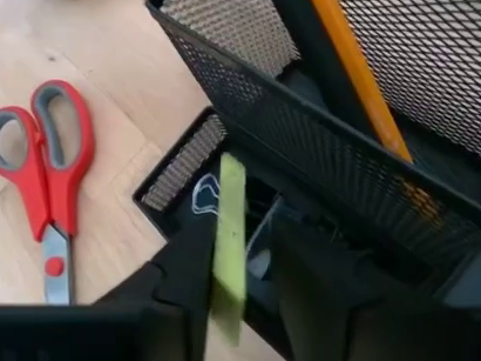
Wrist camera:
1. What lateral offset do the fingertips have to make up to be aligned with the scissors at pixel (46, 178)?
left: 10.0 cm
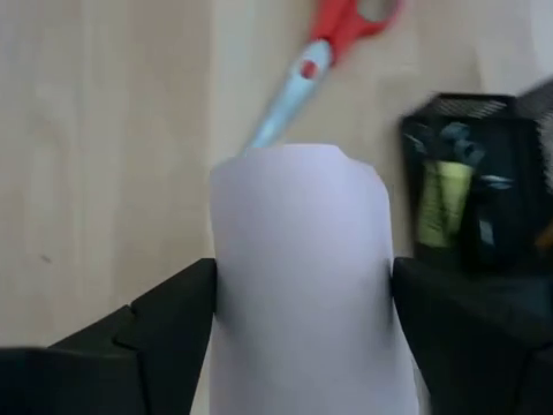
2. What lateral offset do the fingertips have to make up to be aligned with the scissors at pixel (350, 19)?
right: 4.2 cm
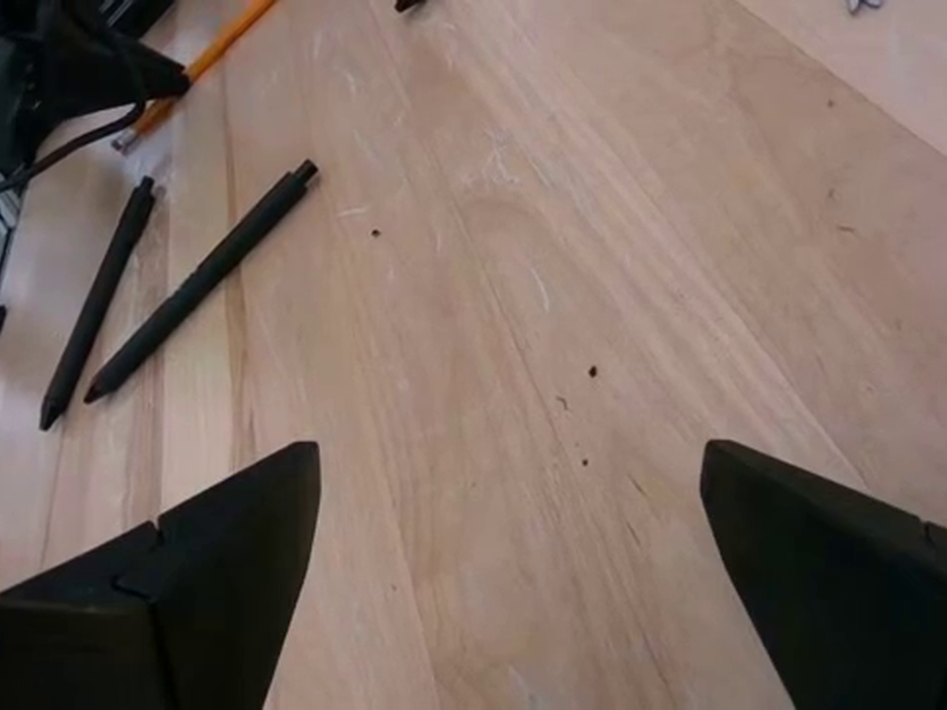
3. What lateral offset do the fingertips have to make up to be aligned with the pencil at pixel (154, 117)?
left: 20.0 cm
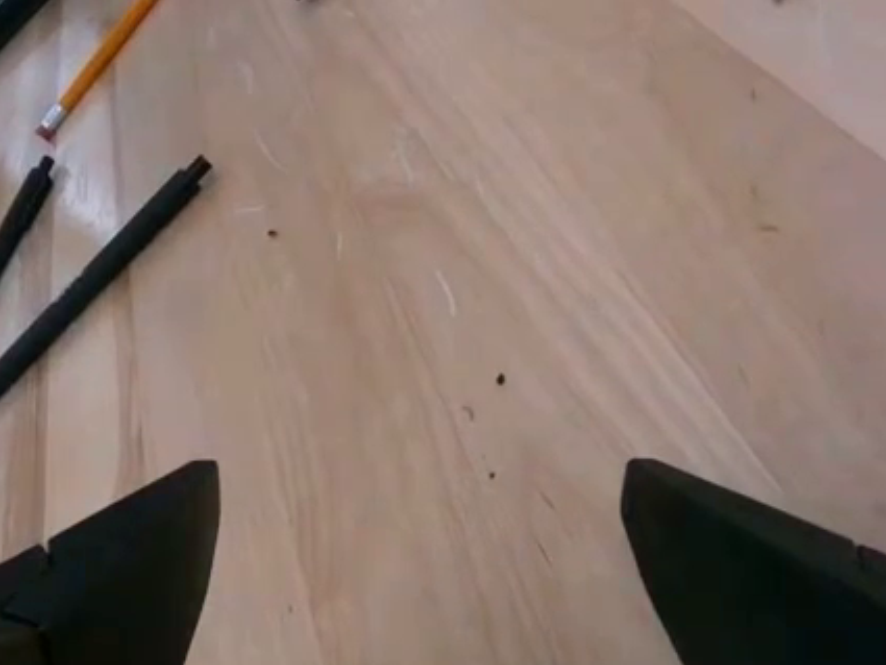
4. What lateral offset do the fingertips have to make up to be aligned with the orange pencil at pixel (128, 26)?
left: 13.6 cm
